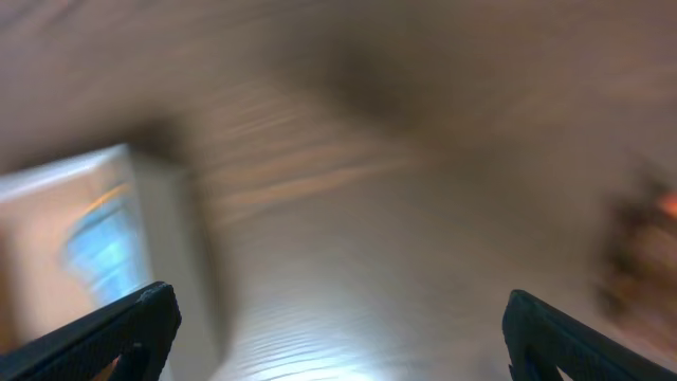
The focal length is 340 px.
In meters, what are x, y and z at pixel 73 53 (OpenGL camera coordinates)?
(-0.275, 0.142, -0.357)

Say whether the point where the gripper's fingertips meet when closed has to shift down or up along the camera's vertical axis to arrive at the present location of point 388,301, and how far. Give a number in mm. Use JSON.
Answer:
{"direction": "down", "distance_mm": 69}

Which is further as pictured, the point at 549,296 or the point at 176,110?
the point at 176,110

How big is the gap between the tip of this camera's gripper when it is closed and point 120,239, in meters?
0.23

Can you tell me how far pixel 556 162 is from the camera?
0.33 m

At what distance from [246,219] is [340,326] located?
134 mm

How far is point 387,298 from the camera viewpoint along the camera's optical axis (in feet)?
1.05

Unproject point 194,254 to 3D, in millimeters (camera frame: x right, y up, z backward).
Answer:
(-136, -63, -329)

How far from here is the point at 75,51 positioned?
1.172 ft

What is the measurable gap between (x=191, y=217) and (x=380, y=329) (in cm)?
20.9

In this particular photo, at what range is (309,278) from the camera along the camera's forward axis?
1.064ft

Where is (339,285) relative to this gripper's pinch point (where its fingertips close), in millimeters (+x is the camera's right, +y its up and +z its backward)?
(4, -55, -228)

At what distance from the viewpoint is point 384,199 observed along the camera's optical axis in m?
0.33

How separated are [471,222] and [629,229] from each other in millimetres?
147

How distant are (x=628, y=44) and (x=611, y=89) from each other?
49 millimetres

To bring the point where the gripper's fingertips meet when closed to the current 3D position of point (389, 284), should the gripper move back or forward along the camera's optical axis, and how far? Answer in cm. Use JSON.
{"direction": "forward", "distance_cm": 22.6}

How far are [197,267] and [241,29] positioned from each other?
0.24m

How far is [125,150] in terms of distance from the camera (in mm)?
344

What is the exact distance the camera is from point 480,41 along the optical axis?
343mm

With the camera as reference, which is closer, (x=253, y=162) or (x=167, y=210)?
(x=167, y=210)

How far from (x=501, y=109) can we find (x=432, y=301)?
0.20 meters

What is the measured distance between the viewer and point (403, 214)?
327 millimetres

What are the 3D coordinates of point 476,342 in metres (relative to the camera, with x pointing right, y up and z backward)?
(0.129, -0.140, -0.313)

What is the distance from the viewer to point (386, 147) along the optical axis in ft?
1.10
